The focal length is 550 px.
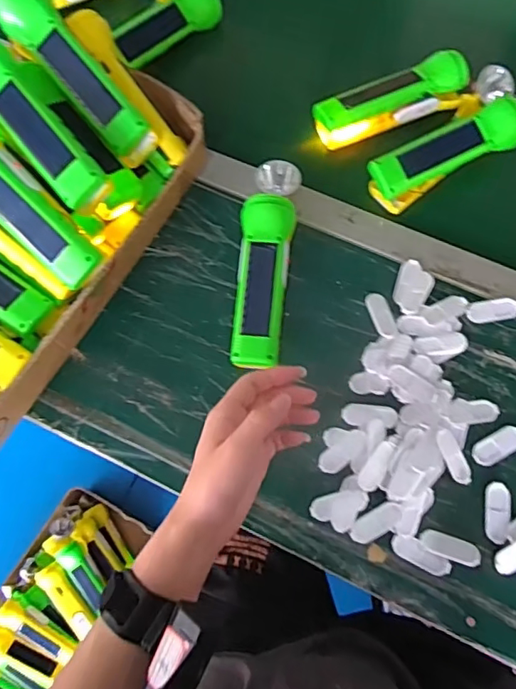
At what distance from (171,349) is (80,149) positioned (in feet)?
0.639

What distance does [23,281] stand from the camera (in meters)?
0.507

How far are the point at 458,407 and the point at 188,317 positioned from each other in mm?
274

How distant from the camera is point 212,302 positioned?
0.553 m

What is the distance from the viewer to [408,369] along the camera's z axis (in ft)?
1.675

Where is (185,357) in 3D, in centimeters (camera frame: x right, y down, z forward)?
(-7.1, 1.3, 53.9)

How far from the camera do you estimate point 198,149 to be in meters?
0.557

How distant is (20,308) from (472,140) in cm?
46.9

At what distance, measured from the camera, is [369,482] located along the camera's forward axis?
18.86 inches

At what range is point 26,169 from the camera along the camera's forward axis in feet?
1.575

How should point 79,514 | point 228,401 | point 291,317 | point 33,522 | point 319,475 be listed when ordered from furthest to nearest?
1. point 33,522
2. point 79,514
3. point 291,317
4. point 319,475
5. point 228,401

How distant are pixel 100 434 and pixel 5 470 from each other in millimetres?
833

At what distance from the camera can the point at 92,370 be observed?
21.26 inches

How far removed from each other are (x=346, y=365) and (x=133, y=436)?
8.40 inches

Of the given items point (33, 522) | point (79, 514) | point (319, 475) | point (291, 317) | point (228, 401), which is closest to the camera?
point (228, 401)

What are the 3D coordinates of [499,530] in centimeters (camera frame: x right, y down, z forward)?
(21.0, 16.2, 46.5)

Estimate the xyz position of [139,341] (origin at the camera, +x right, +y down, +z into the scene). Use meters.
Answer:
(-0.117, -0.003, 0.549)

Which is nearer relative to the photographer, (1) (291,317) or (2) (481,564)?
(2) (481,564)

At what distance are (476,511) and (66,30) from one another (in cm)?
56.8

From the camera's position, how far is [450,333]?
1.711 feet

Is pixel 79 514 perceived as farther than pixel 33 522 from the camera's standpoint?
No

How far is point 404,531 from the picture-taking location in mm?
468

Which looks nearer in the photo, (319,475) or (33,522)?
(319,475)
